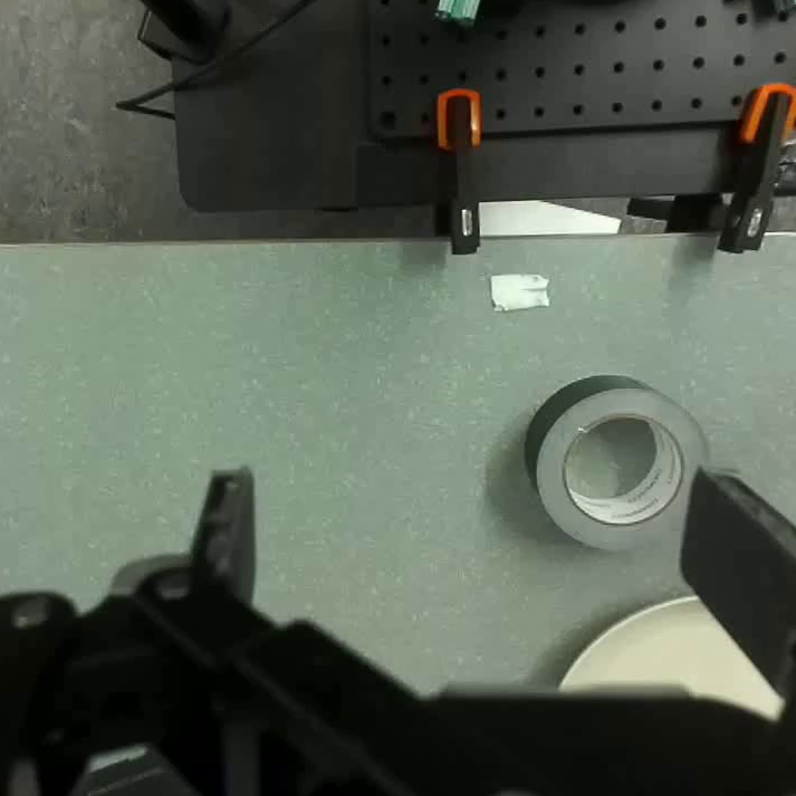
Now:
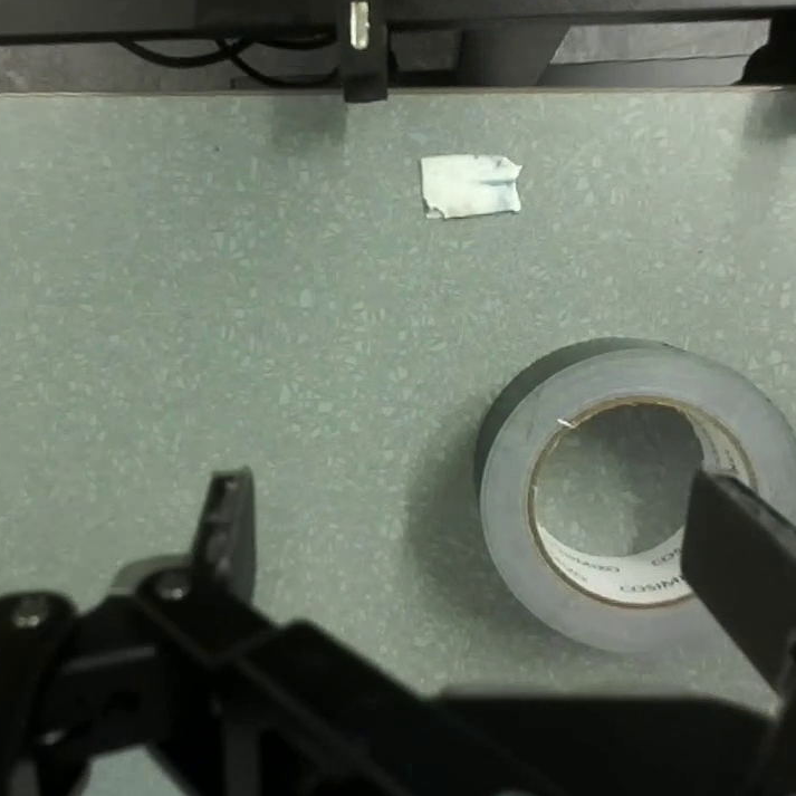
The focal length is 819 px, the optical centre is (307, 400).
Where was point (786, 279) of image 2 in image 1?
[698, 339]
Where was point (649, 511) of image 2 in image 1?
[625, 472]
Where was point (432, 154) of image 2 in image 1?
[497, 274]
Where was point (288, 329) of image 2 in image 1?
[412, 376]
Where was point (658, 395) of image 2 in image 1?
[632, 413]
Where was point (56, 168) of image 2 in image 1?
[266, 285]
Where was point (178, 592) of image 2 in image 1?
on the gripper
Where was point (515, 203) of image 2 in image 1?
[545, 301]
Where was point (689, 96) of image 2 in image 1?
[642, 240]
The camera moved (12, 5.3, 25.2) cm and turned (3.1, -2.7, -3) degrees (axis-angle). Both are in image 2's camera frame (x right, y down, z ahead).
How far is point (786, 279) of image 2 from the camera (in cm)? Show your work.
In image 1: (698, 339)
Lens distortion: small
Corrected for the turn = (698, 339) rotated by (-3.1, 2.7, 3) degrees = (747, 404)
Shift in y = 404 − 279 = 125 px
Pixels from centre = 404 − 400 = 4 px
Depth = (focal length × move down − pixels from centre × move ahead) / shift = (819 × 5.3 − 4 × 25.2) / 125 = (4340.7 − 100.8) / 125 = 4239.9 / 125 = 33.9 cm
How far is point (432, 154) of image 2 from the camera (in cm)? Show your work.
In image 1: (497, 274)
Lens distortion: small
Corrected for the turn = (497, 274) rotated by (-3.1, 2.7, 3) degrees = (542, 329)
Shift in y = 329 − 154 = 175 px
Pixels from centre = 329 − 400 = -71 px
Depth = (focal length × move down − pixels from centre × move ahead) / shift = (819 × 5.3 − (-71) × 25.2) / 175 = (4340.7 − (-1789.2)) / 175 = 6129.9 / 175 = 35.0 cm
